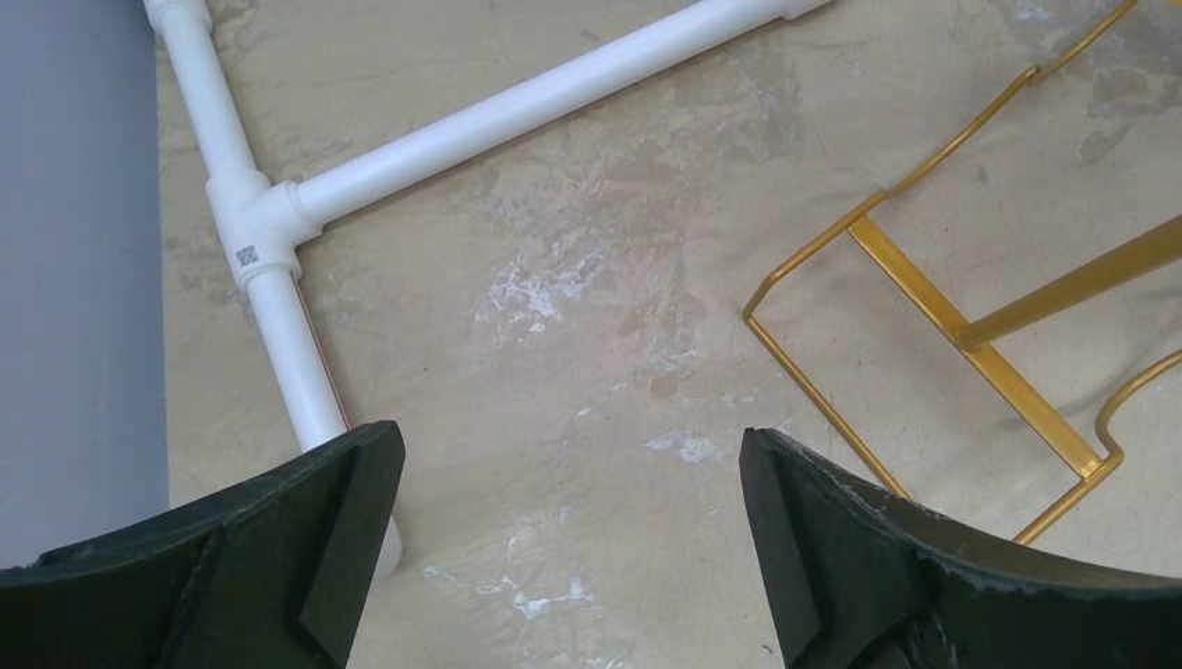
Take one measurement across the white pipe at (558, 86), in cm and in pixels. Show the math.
Physical size ≈ 2.4 cm
Endpoints: (551, 70), (569, 112)
Size in the image = √((569 − 551)² + (112 − 70)²) = 46 px
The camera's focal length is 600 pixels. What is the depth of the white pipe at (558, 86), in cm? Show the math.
Distance = focal length × physical size ÷ size in the image = 600 × 2.4 ÷ 46 = 31.3 cm
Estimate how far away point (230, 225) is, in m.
0.321
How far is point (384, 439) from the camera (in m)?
0.136
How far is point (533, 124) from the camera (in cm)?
34.0
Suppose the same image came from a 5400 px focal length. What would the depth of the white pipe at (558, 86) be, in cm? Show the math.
Distance = focal length × physical size ÷ size in the image = 5400 × 2.4 ÷ 46 = 281.7 cm
